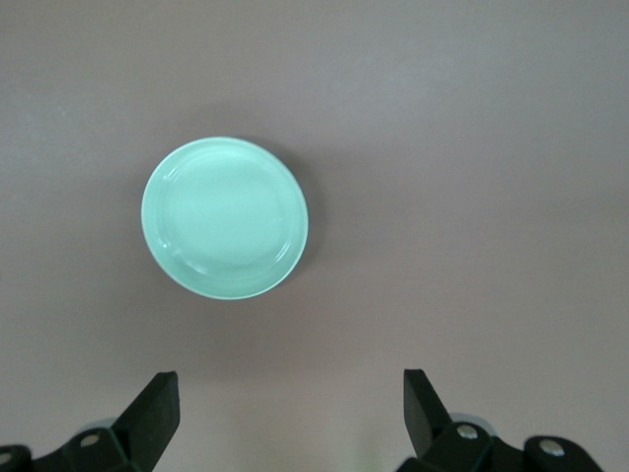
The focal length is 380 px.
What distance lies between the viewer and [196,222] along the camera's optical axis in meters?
0.478

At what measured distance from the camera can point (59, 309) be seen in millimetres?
522

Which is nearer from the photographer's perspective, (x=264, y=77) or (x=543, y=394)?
(x=264, y=77)

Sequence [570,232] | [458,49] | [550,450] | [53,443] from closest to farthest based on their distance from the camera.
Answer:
[550,450] → [458,49] → [570,232] → [53,443]

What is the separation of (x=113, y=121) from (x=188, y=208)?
13.2cm

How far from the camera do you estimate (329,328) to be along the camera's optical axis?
20.39 inches

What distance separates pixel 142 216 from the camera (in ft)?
1.483

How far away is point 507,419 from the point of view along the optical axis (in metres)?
0.550

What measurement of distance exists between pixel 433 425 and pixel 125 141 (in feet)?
1.520

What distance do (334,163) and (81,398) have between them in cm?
50.6

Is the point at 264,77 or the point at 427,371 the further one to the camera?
the point at 427,371

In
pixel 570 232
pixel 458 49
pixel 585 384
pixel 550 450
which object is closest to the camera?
pixel 550 450

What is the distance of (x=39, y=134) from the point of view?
1.496 ft

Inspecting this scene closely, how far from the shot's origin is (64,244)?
0.494 meters

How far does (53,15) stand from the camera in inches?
16.51

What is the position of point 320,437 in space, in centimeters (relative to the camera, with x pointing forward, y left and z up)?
(56.9, -0.9, -30.4)

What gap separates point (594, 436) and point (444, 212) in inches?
16.53

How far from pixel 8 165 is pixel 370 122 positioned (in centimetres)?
44.4

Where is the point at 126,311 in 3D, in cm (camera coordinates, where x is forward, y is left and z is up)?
(51.9, 25.6, -10.3)

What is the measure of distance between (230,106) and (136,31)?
5.05 inches

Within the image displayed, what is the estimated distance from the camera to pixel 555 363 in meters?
0.522

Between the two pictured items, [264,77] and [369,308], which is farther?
[369,308]

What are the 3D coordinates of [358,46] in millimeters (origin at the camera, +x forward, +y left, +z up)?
(419, -49, 208)
